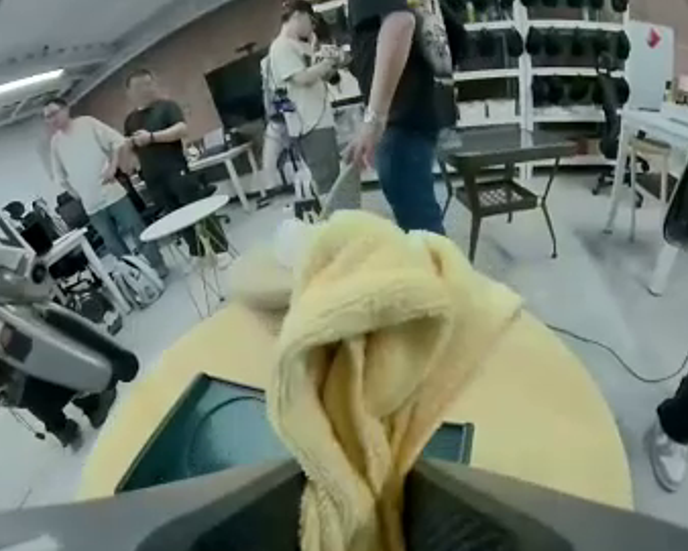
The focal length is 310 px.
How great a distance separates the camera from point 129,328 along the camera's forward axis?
210.4cm

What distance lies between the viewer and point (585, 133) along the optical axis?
7.962 feet

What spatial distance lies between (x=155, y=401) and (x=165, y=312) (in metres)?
2.10

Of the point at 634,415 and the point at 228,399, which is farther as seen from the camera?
the point at 634,415

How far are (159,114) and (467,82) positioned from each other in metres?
2.66

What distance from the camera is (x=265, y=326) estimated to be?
42.5cm

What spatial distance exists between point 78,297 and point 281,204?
2394 mm

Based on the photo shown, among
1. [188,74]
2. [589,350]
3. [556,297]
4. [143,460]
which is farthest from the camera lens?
[188,74]

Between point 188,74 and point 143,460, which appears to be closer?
point 143,460

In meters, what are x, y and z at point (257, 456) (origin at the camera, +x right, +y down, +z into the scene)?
(-0.067, 0.135, 0.203)

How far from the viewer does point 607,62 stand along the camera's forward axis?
1893 mm

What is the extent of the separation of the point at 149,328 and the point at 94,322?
462 mm

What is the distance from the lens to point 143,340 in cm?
192.4

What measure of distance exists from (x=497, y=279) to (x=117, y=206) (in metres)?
2.99

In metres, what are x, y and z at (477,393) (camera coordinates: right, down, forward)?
(0.131, 0.115, 0.269)

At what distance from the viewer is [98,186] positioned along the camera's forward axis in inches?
87.54

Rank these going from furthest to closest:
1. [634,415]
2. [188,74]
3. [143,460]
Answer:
1. [188,74]
2. [634,415]
3. [143,460]

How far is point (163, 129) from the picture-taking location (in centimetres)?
208.6

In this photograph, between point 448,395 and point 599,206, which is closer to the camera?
point 448,395

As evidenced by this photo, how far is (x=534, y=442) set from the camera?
210 mm

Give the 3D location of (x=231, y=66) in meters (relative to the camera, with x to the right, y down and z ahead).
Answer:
(-1.309, -2.419, 3.103)

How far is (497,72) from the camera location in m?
2.34

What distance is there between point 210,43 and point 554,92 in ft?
12.81
